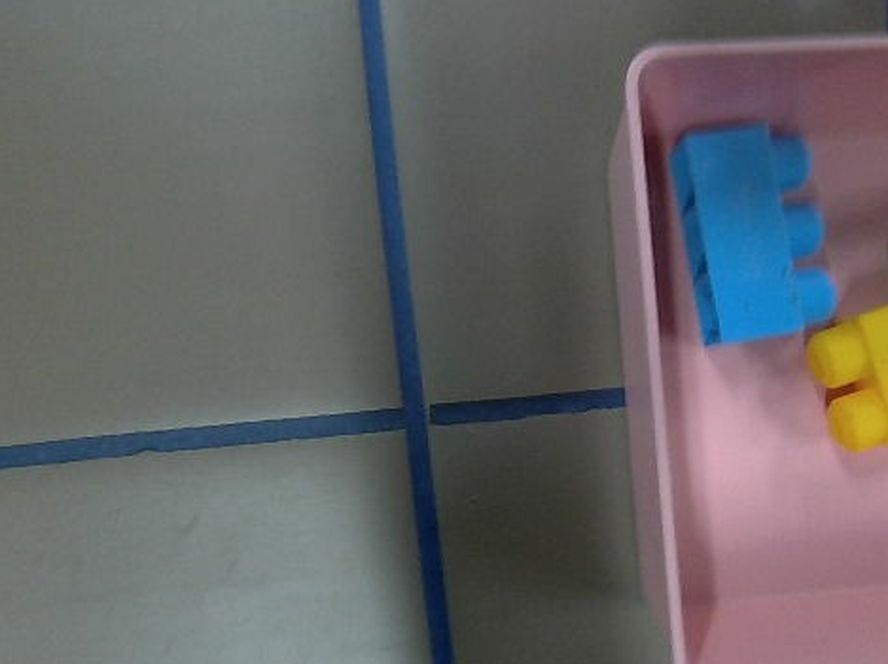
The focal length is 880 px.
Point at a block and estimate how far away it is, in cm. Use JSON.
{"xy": [733, 174], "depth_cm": 38.1}
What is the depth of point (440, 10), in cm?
40.4
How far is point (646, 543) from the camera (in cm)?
39.1
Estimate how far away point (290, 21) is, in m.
0.399
